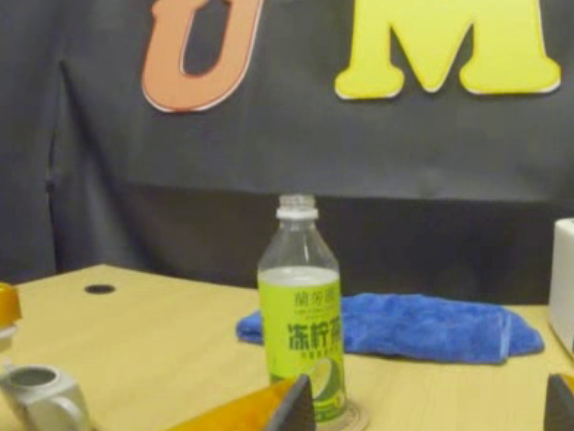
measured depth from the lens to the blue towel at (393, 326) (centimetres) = 53.2
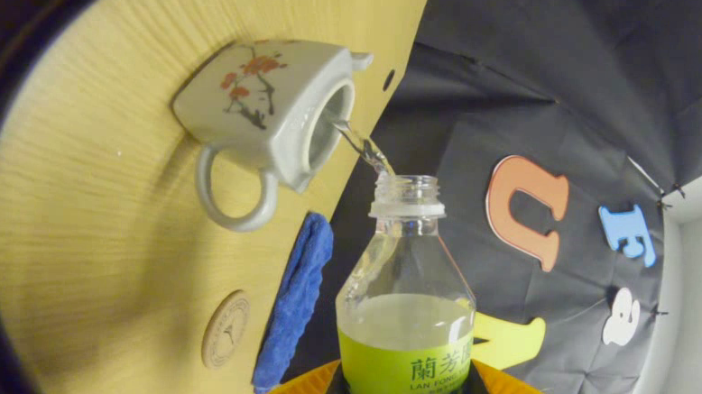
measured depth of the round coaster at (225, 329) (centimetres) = 23.7
